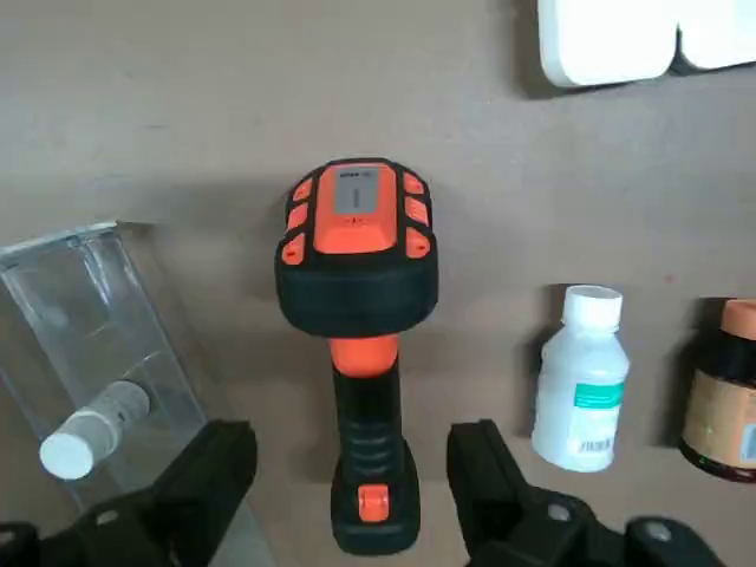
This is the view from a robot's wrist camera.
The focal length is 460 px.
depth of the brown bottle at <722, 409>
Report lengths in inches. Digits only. 10.0
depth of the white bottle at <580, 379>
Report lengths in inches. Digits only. 9.6
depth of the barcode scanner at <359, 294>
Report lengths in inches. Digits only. 6.5
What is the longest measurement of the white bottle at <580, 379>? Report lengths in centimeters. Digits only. 10.4
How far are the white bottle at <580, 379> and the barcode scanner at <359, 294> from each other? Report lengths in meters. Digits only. 0.145
